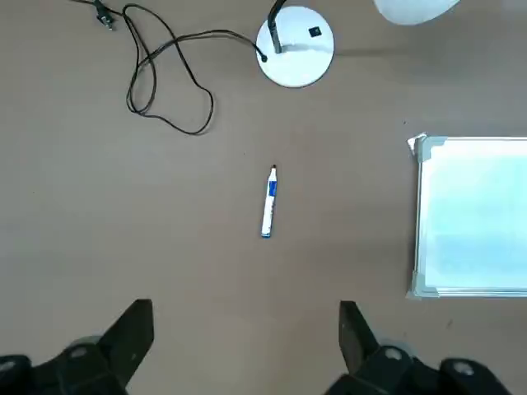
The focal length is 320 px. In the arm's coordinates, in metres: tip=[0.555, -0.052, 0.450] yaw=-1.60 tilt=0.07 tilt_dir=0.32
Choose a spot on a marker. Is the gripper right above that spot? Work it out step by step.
Marker: pixel (268, 203)
Where the gripper would land: (269, 214)
Offset right in the image ~ -0.004 m
Offset up in the image ~ 0.019 m
Image right, in the arm's axes = (cos(yaw), sin(yaw)) = (cos(-1.60), sin(-1.60)) = (-0.029, -1.000)
Image up, in the arm's axes = (-sin(yaw), cos(yaw)) = (1.000, -0.029)
Move = offset right * image right + offset up * image up = -0.004 * (-0.029, -1.000) + 0.019 * (1.000, -0.029) = (0.019, 0.003) m
New position = tip + move = (0.555, -0.052) + (0.019, 0.003) = (0.574, -0.049) m
Distance to move = sqrt(0.019**2 + 0.003**2) = 0.019 m
Lined up (within 0.02 m)? 0.019 < 0.02, so yes
